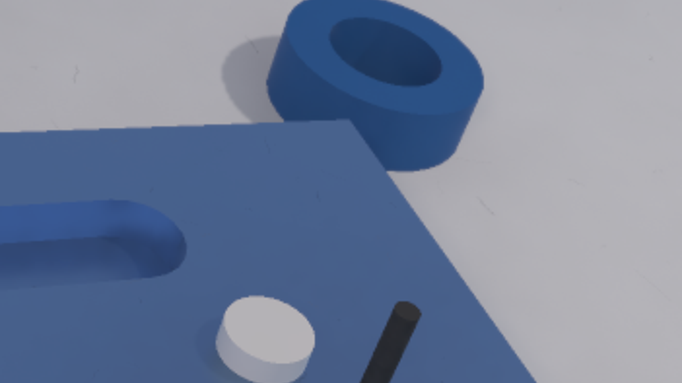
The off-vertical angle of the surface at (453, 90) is 90 deg.
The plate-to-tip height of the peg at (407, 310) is 2.7 cm.
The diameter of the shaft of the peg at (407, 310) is 0.5 cm.
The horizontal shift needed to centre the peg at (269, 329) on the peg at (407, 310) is 2.4 cm.
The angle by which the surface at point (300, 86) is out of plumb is 0 deg.
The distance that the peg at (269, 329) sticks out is 0.6 cm.
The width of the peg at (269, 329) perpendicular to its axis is 1.9 cm.
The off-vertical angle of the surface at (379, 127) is 0 deg.
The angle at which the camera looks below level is 35 deg.
